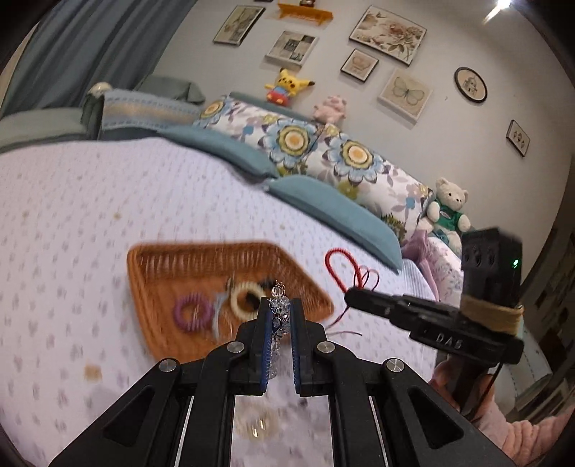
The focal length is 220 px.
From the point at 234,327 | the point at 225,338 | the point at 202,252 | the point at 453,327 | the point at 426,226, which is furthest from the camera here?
the point at 426,226

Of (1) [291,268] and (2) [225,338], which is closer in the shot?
(2) [225,338]

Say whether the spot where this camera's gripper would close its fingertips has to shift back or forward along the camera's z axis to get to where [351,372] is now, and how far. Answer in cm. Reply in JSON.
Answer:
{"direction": "back", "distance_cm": 7.1}

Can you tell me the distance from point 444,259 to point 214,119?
135.1 cm

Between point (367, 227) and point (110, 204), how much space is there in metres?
0.852

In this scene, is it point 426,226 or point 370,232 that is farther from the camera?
point 426,226

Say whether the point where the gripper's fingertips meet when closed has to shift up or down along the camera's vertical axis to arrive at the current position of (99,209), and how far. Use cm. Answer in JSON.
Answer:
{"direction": "up", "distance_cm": 11.0}

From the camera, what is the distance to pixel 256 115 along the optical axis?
3.473 feet

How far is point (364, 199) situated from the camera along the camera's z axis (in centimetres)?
97.0

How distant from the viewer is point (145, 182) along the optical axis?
0.528 m

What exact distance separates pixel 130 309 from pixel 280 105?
1.375m

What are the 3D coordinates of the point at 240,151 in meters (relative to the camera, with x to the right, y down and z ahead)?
(-0.176, -0.395, 0.861)

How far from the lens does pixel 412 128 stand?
106.0 centimetres

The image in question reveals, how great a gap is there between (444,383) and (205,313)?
287mm

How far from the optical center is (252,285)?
31.4cm

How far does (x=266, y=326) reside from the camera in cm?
8.9

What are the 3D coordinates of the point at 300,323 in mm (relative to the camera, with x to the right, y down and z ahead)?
(7, 32, 89)

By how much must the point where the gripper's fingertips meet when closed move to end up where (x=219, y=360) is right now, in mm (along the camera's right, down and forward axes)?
(-21, 4, -65)

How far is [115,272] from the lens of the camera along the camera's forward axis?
0.265 m

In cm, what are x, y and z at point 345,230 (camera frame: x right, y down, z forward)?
(24.0, -6.0, 83.7)

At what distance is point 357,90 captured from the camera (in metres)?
1.091

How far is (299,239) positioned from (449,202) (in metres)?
1.003

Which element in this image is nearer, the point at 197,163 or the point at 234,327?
the point at 234,327

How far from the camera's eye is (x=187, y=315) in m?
0.262

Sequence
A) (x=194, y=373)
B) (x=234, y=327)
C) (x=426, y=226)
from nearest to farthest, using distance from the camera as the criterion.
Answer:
(x=194, y=373) < (x=234, y=327) < (x=426, y=226)

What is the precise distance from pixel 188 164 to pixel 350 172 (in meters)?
0.719

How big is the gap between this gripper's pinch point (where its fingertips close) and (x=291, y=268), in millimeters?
285
